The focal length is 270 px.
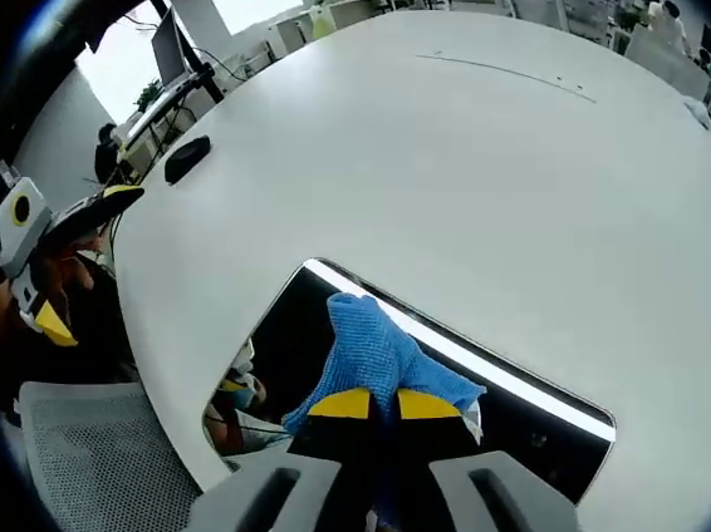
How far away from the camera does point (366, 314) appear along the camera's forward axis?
10.6 cm

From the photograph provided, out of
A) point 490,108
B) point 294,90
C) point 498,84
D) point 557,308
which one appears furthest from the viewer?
point 294,90

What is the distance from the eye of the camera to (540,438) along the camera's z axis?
0.291ft

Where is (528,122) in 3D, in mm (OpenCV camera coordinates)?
(169, -145, 193)

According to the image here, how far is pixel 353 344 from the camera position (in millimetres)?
103

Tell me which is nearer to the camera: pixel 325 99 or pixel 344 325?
pixel 344 325

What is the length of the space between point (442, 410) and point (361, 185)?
6.85 inches

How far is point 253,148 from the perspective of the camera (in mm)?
302

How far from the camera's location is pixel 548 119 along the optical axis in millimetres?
188

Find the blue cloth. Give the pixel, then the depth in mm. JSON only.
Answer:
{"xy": [374, 358], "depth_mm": 98}

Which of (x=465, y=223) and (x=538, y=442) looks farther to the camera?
(x=465, y=223)

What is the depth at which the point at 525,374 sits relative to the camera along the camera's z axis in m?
0.11

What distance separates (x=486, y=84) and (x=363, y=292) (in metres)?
0.30

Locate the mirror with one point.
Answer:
(519, 399)

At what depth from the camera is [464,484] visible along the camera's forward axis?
0.04 m

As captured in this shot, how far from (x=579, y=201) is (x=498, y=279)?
0.10 meters

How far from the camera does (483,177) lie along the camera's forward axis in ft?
0.58

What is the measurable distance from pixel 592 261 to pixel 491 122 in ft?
0.53

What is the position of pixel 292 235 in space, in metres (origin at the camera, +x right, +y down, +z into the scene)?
(-0.050, -0.024, 0.203)
